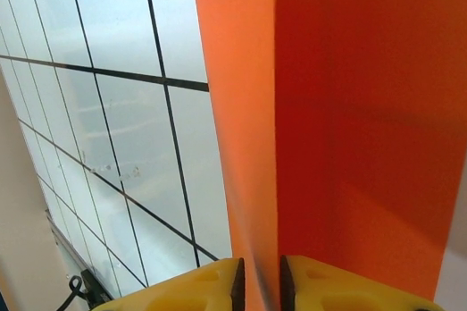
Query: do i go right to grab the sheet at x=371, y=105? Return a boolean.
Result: True
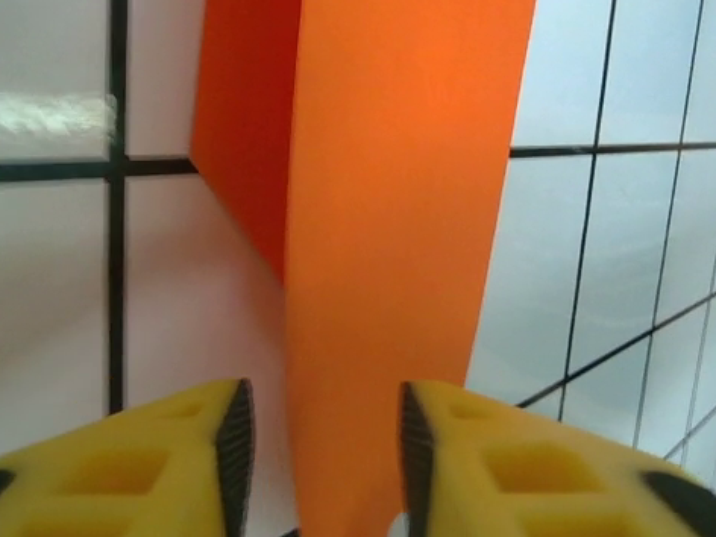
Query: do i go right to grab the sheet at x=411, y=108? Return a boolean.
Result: True
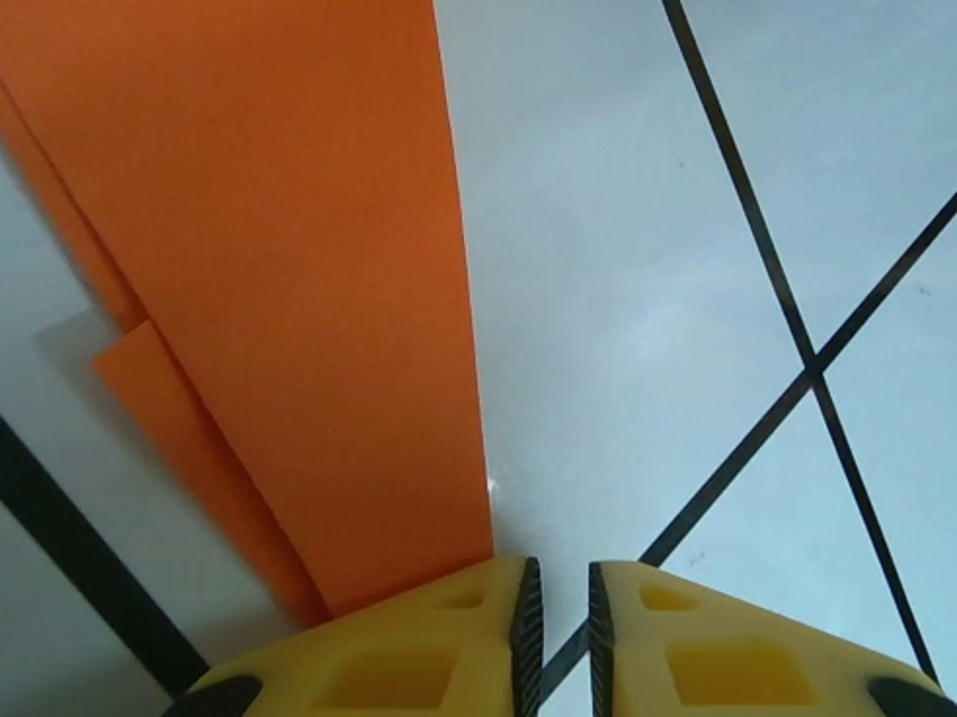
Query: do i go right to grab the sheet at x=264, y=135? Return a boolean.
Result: False
